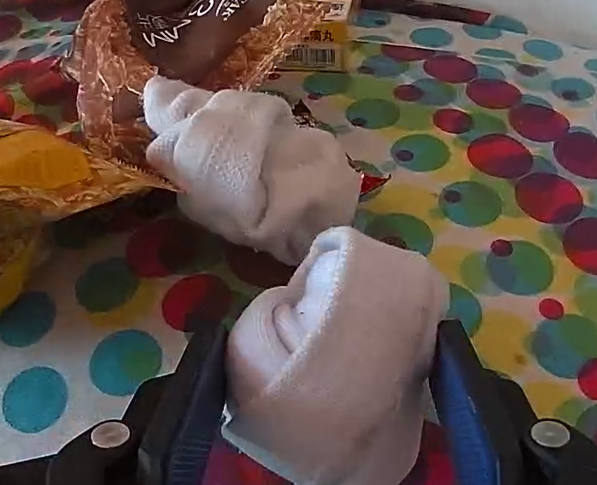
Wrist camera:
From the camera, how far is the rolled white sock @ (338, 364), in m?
Roughly 0.099m.
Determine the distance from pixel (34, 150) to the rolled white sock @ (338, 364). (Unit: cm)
Estimated: 10.0cm.
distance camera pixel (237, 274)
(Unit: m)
I'd say 0.177m.
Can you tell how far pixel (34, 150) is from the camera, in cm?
Somewhere near 13.2cm.
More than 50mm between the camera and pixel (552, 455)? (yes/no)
yes
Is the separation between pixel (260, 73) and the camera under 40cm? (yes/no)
yes
